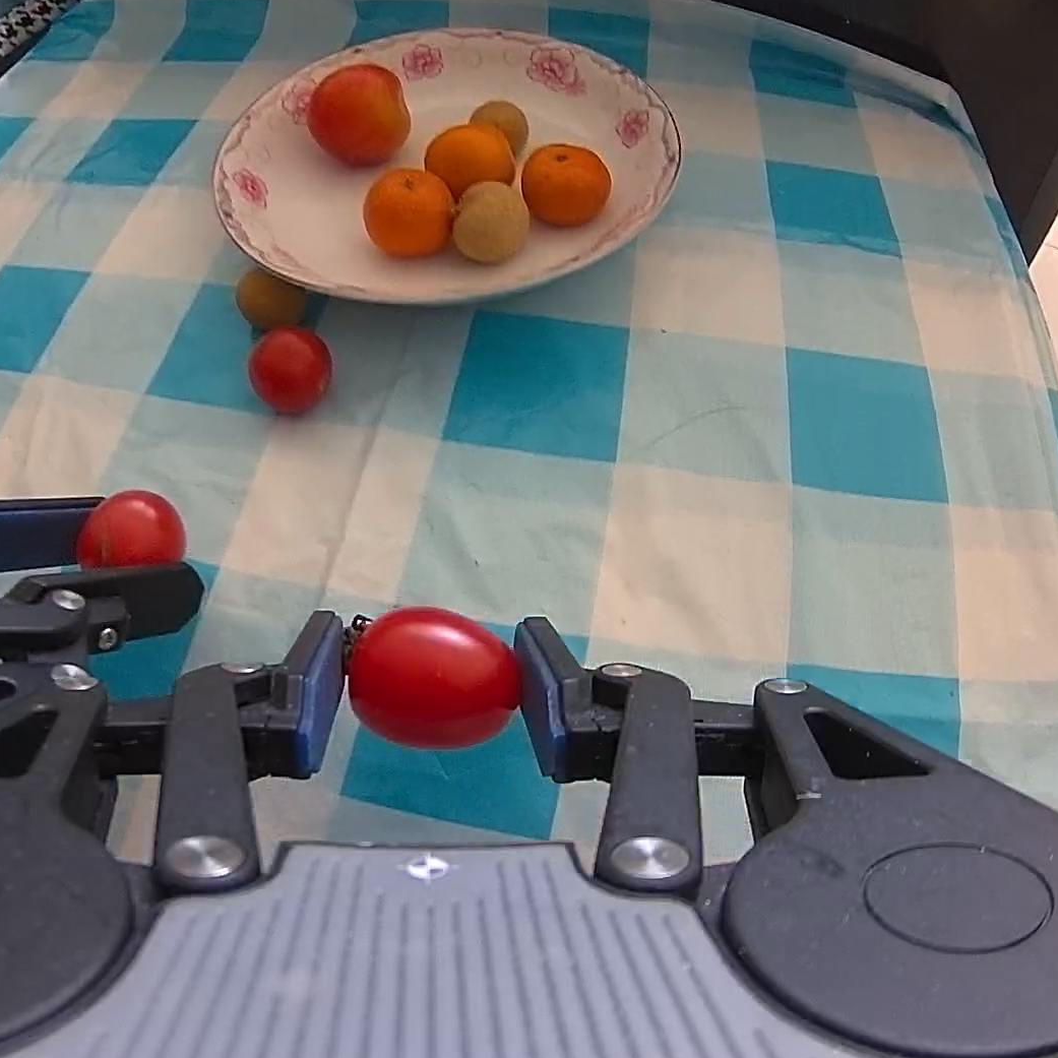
If the small red tomato at x=432, y=680 and the oval red tomato at x=292, y=368 were lined up directly in front of the lens without changing how far each is from it, which would stay fully visible, the oval red tomato at x=292, y=368 or the small red tomato at x=432, y=680? Format: JSON
=> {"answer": "the small red tomato"}
In a re-render with exponential distance fog, which would show weaker contrast, the oval red tomato at x=292, y=368 or the small red tomato at x=432, y=680? Format: JSON
=> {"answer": "the oval red tomato"}
